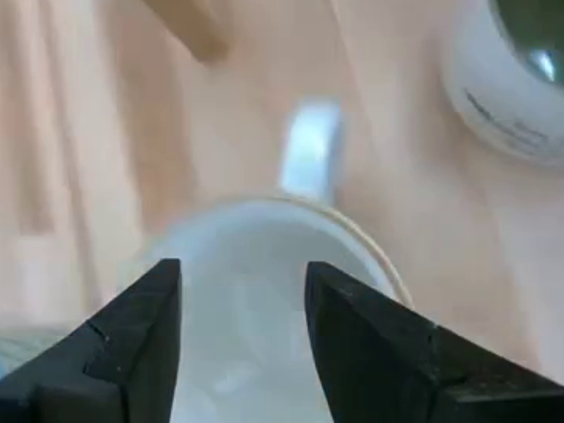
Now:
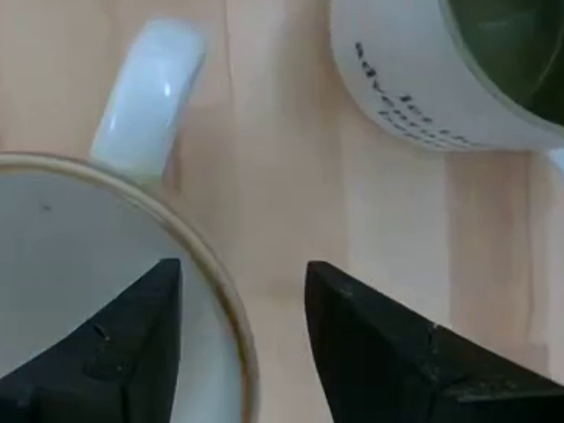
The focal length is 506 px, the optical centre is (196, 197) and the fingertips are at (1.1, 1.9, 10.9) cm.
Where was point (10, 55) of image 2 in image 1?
[205, 165]
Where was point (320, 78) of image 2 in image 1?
[446, 127]
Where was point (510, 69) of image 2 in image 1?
out of view
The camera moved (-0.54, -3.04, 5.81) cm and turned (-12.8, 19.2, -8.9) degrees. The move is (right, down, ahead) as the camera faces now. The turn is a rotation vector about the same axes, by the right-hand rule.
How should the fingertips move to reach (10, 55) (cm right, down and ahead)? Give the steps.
Same point in image 1: (205, 165)
Lens distortion: small, but the point shifts too little to triangulate reliably
Depth ≈ 20.9 cm
Right of the camera = (x − centre x) × depth / focal length = (10 − 196) × 20.9 / 506 = -7.7 cm
Down from the camera = (y − centre y) × depth / focal length = (55 − 197) × 20.9 / 506 = -5.9 cm
Offset = (right, down, depth) − fingertips = (-7.7, -5.9, 20.9) − (1.1, 1.9, 10.9) = (-8.8, -7.8, 10.0) cm
Would the fingertips close on that exact spot? no
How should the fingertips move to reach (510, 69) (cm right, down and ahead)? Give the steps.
Same point in image 1: out of view, so can't triangulate
Depth ≈ 20.5 cm
Right of the camera ≈ 12.9 cm
Down from the camera ≈ -5.3 cm
Offset = (right, down, depth) − fingertips = (12.9, -5.3, 20.5) − (1.1, 1.9, 10.9) = (11.8, -7.2, 9.6) cm
Would the fingertips close on that exact spot? no
